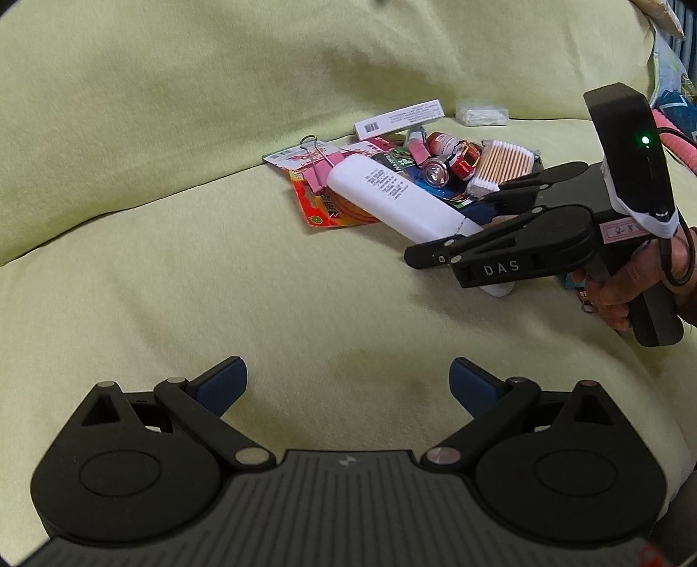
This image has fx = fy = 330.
Q: Which is further off, the point at column 311, row 12 or the point at column 552, row 298?
Options: the point at column 552, row 298 | the point at column 311, row 12
A: the point at column 311, row 12
Q: Order the point at column 126, row 460 and the point at column 442, row 79 by distance to the camera: which is closest?
Options: the point at column 126, row 460 | the point at column 442, row 79
A: the point at column 126, row 460
Q: How much farther from the camera is the point at column 310, row 52 than the point at column 332, row 401?
Options: 7.7 centimeters | 27.2 centimeters | 51.3 centimeters | 14.5 centimeters
A: 14.5 centimeters
Q: Estimate depth: the point at column 333, row 254.
Options: 12.6 centimeters | 26.7 centimeters
A: 26.7 centimeters
Q: How far apart are the point at column 552, row 298 and the point at column 333, row 254 in real space, point to point?
Options: 48.5 centimeters | 30.1 centimeters | 18.7 centimeters
A: 18.7 centimeters
